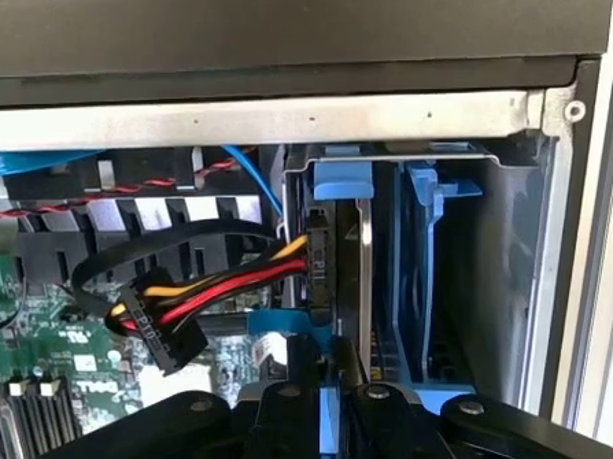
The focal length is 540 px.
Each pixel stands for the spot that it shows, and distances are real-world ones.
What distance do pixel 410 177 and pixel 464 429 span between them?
3.74 inches

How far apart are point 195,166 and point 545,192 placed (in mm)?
121

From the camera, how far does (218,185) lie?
20.6cm

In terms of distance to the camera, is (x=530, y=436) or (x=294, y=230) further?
(x=294, y=230)

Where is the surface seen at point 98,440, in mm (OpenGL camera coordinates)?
(-34, -35, -89)

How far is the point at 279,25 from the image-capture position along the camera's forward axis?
0.394ft

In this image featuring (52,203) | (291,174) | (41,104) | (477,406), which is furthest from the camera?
(52,203)

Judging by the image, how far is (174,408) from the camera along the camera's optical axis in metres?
0.10

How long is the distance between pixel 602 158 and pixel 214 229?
0.760 feet

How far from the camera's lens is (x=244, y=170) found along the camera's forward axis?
0.20m

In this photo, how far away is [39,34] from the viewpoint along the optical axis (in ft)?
0.40

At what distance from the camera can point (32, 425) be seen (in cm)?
35.6

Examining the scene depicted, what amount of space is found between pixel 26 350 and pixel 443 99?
0.32 metres

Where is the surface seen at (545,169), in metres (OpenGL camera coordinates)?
(0.061, 0.016, -0.139)

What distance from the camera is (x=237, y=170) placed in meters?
0.20

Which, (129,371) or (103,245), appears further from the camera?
(129,371)

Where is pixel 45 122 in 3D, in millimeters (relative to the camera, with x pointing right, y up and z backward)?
(-66, 27, -131)

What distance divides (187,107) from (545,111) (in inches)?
3.33

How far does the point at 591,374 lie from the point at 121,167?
0.32m

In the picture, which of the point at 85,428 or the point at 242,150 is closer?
the point at 242,150

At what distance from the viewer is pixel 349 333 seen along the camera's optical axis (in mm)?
171

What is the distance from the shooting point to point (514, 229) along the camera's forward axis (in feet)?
0.58

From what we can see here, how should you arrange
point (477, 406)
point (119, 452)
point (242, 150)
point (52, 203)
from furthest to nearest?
1. point (52, 203)
2. point (242, 150)
3. point (477, 406)
4. point (119, 452)
